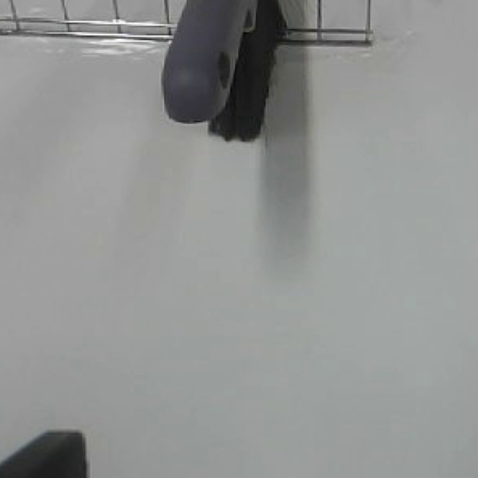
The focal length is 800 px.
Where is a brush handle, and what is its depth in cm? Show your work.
Position in the image: (219, 10)
Edges: (184, 9), (242, 30)
Apparent span = sqrt((242 - 184)^2 + (30 - 9)^2) = 62 px
Real span ≈ 3.2 cm
Depth = focal length * real span / apparent span = 800 * 3.2 / 62 = 41.3 cm
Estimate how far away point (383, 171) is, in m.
0.506
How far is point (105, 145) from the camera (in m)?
0.514
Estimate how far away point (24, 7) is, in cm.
61.0
